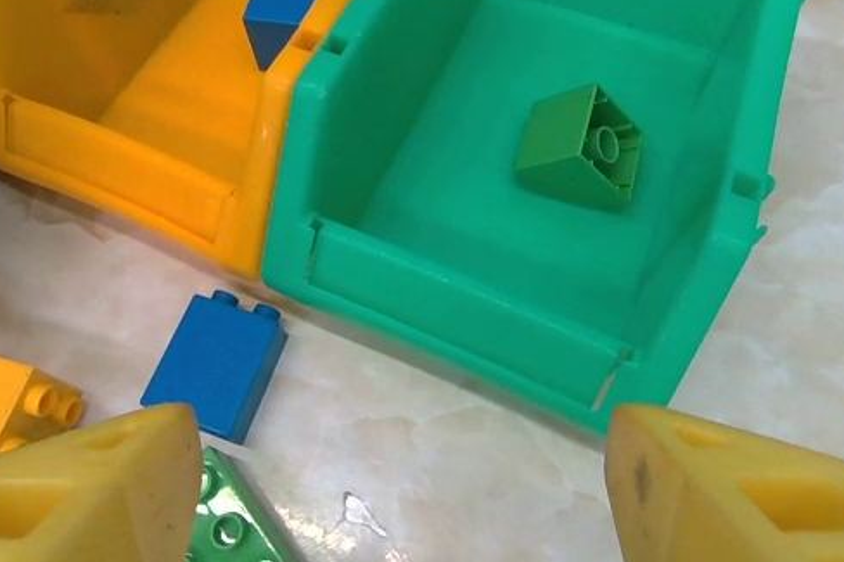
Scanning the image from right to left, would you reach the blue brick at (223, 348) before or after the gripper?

after

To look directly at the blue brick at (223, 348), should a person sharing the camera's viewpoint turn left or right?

left

